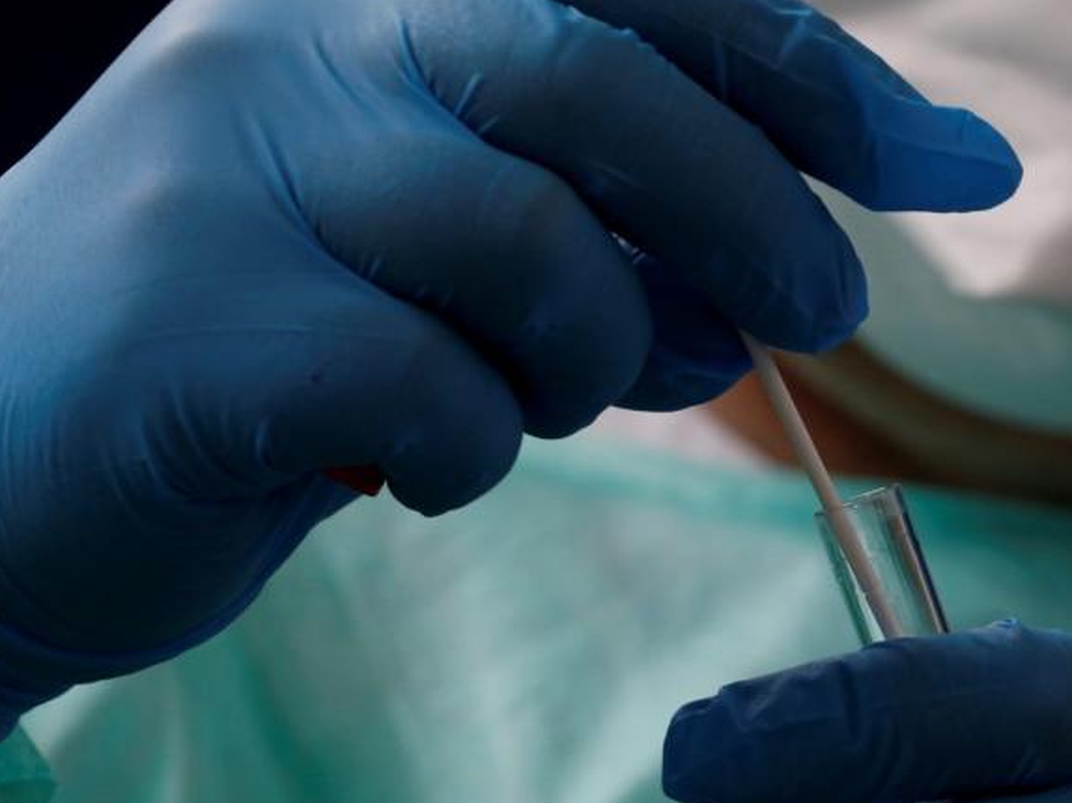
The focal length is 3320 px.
Measured point to point, the glass test tube at column 888, row 568 and the surface at column 441, row 195 are 7.9 cm apart.
Along the camera's viewing axis, the glass test tube at column 888, row 568 is 44.8 cm out.
The depth of the surface at column 374, row 135 is 43.0 cm.
As for the surface at column 1061, row 165 and the surface at column 441, row 195, the farther away is the surface at column 1061, row 165.
The segment joining the surface at column 570, row 512 and the surface at column 1061, row 165 has a length of 11.2 cm.
From the viewpoint of this photo, the surface at column 570, row 512 is 60.7 cm away.
